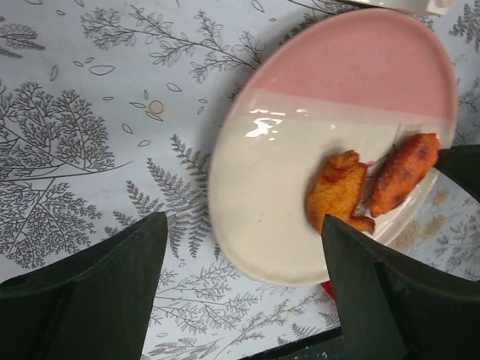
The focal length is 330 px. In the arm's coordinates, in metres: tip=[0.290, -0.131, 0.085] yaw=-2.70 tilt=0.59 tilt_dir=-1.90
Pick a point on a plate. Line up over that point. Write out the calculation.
Plate: pixel (364, 80)
Going straight down, the gripper lands at: (198, 165)
Gap right in the picture ≈ 0.115 m
Gap up in the picture ≈ 0.044 m
Picture right, in the arm's axes = (cos(yaw), sin(yaw)) = (cos(-2.70), sin(-2.70)) = (-0.904, -0.427)
Picture up, in the arm's axes = (-sin(yaw), cos(yaw)) = (0.427, -0.904)
Move = gap right × picture right + gap up × picture up = 0.115 × (-0.904, -0.427) + 0.044 × (0.427, -0.904) = (-0.085, -0.089) m
Target = tip + move = (0.290, -0.131) + (-0.085, -0.089) = (0.205, -0.220) m
Length of the move = √((-0.085)² + (-0.089)²) = 0.123 m
Already lined up (within 0.02 m)? 0.123 ≥ 0.02, so no
